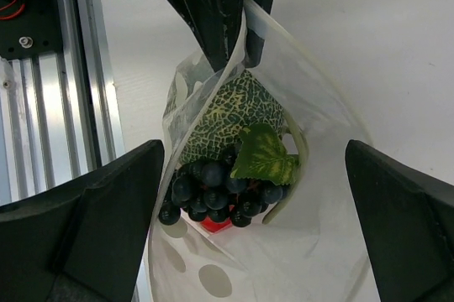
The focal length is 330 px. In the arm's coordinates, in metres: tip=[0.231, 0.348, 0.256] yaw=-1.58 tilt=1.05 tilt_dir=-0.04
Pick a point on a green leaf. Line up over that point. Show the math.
Green leaf: pixel (264, 159)
Spot straight below the gripper: (248, 153)
Error right in the picture ≈ 0.011 m
Error up in the picture ≈ -0.004 m
Picture right, in the arm's axes = (cos(yaw), sin(yaw)) = (cos(-1.58), sin(-1.58)) = (-0.009, -1.000)
Picture up, in the arm's axes = (-sin(yaw), cos(yaw)) = (1.000, -0.009)
Move = error right * picture right + error up * picture up = 0.011 * (-0.009, -1.000) + (-0.004) * (1.000, -0.009) = (-0.004, -0.011) m
New position = tip + move = (0.231, 0.348) + (-0.004, -0.011) = (0.227, 0.337) m
Distance to move = sqrt((-0.004)^2 + (-0.011)^2) = 0.012 m
Lined up already (within 0.02 m)? 0.012 < 0.02, so yes
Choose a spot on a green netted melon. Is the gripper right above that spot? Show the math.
Green netted melon: pixel (241, 104)
Spot straight below the gripper: (248, 153)
Error right in the picture ≈ -0.004 m
Error up in the picture ≈ 0.037 m
Picture right, in the arm's axes = (cos(yaw), sin(yaw)) = (cos(-1.58), sin(-1.58)) = (-0.009, -1.000)
Picture up, in the arm's axes = (-sin(yaw), cos(yaw)) = (1.000, -0.009)
Move = error right * picture right + error up * picture up = -0.004 * (-0.009, -1.000) + 0.037 * (1.000, -0.009) = (0.037, 0.004) m
New position = tip + move = (0.231, 0.348) + (0.037, 0.004) = (0.268, 0.352) m
Distance to move = sqrt(0.037^2 + 0.004^2) = 0.037 m
Lined up (within 0.02 m)? 0.037 >= 0.02, so no
